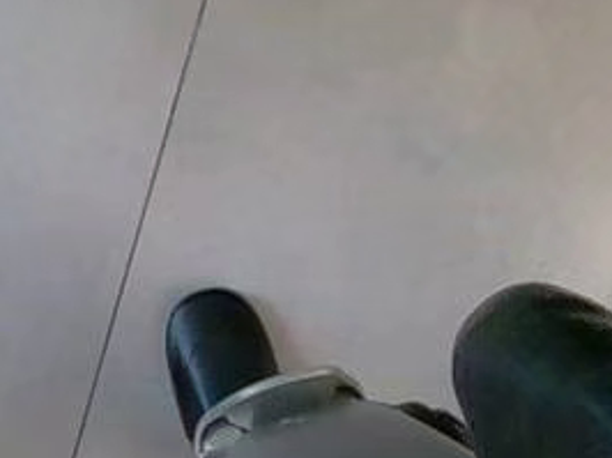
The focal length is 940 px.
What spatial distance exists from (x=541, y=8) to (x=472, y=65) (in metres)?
0.058

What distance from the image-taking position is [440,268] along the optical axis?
2.100 ft

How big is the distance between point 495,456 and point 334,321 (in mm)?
532

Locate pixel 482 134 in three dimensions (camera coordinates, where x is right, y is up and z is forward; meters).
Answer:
(0.112, 0.061, 0.645)

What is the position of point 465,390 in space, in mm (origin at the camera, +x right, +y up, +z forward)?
(18, -19, 111)

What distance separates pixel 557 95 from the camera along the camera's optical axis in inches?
25.73

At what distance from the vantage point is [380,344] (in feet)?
2.083

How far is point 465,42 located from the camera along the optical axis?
25.41 inches

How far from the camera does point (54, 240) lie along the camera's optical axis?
60.5 centimetres

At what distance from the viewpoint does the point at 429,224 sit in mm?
640

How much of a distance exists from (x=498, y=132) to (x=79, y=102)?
275 millimetres

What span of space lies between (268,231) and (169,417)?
140 mm

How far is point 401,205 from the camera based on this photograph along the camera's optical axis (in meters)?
0.637

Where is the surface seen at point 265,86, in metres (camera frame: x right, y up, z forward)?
(-0.028, 0.093, 0.626)

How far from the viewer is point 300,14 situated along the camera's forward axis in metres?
0.630

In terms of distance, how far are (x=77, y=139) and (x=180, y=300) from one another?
4.97 inches

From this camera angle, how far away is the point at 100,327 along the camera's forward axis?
0.611 metres

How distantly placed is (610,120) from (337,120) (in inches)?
7.04
